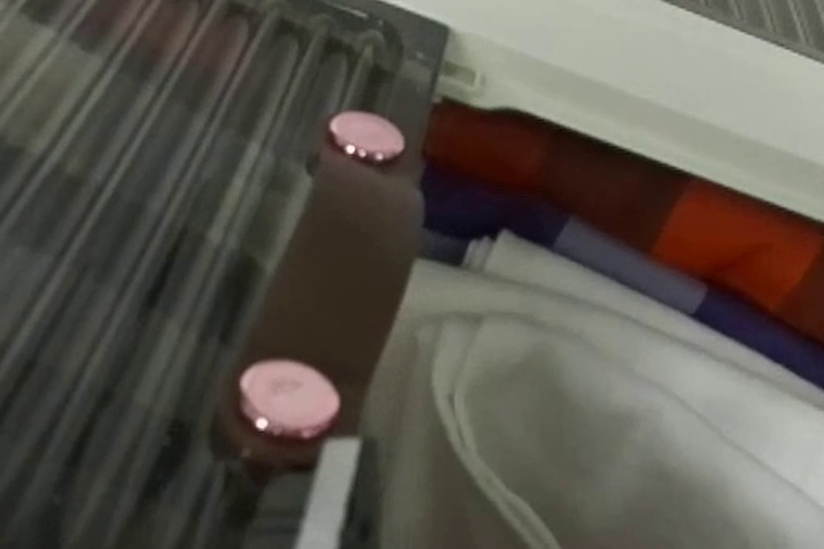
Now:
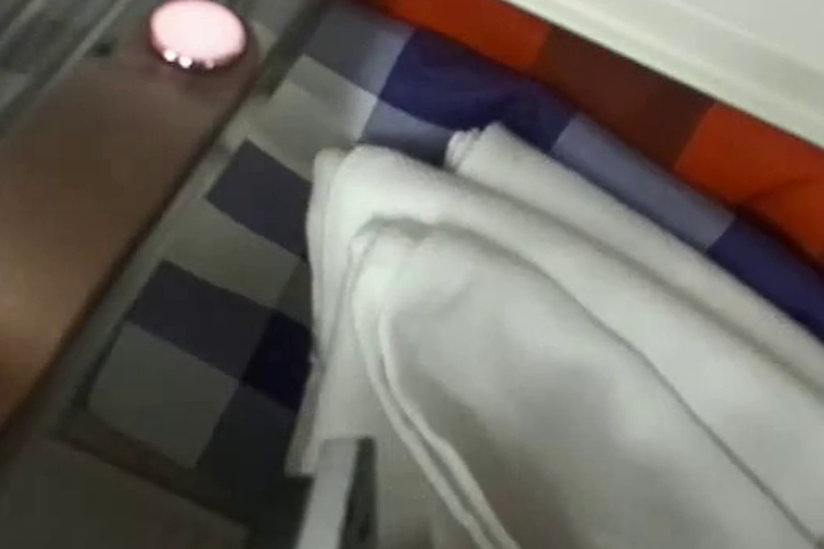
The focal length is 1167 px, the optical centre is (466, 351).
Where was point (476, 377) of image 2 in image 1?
[538, 437]
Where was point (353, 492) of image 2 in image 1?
on the gripper
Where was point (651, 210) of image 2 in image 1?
[641, 287]
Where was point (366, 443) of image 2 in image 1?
on the gripper
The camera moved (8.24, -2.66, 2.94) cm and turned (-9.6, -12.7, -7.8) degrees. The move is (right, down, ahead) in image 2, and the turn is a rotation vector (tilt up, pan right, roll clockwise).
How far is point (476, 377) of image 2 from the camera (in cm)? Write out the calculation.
Match in image 1: (538, 437)
Lens distortion: small
With the camera's turn undone = (538, 437) rotated by (9.6, 12.7, 7.8) degrees = (806, 268)
Parallax in x = 806 - 476 = 330 px
Pixels from centre = 806 - 466 = 340 px
Depth = (focal length × move right - pixels from centre × move ahead) / parallax = (1167 × 8.24 - 340 × 2.94) / 330 = (9616.08 - 999.6) / 330 = 8616.48 / 330 = 26.1 cm
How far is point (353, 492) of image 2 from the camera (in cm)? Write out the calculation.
Match in image 1: it moves with the camera, so can't triangulate
Depth ≈ 14.0 cm
